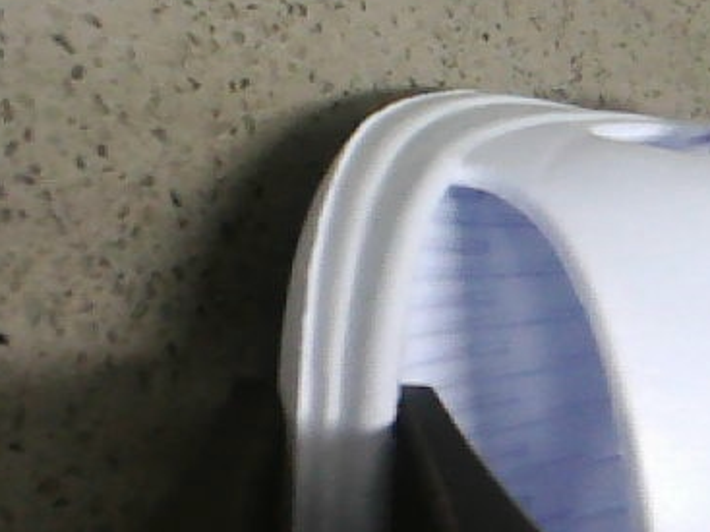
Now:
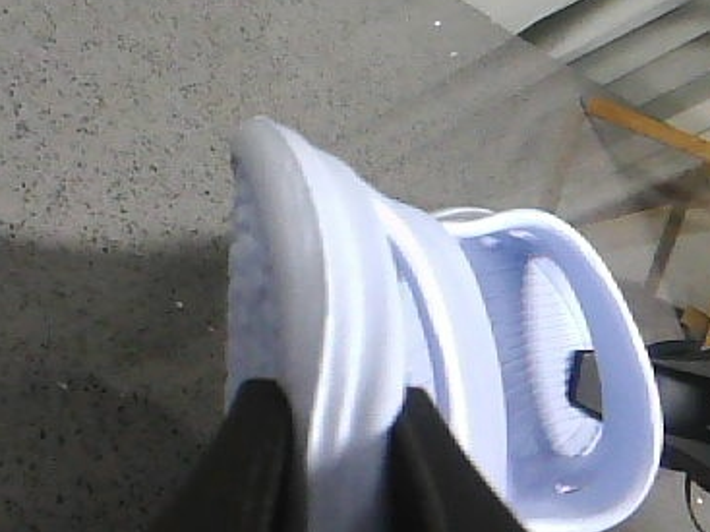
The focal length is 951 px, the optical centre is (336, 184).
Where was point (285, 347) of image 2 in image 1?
moved
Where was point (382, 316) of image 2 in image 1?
moved
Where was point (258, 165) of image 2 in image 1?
moved
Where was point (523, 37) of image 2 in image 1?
out of view
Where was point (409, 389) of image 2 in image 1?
moved
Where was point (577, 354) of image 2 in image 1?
out of view
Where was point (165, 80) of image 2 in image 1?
out of view
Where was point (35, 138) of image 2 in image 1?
out of view
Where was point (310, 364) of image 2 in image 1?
moved
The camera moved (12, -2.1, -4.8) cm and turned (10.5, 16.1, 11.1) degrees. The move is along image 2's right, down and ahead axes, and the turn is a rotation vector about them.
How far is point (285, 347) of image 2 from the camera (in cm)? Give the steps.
Match in image 1: it moved, so can't triangulate
Depth: about 11.5 cm
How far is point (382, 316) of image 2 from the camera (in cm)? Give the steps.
Match in image 1: it moved, so can't triangulate
Depth: about 11.6 cm
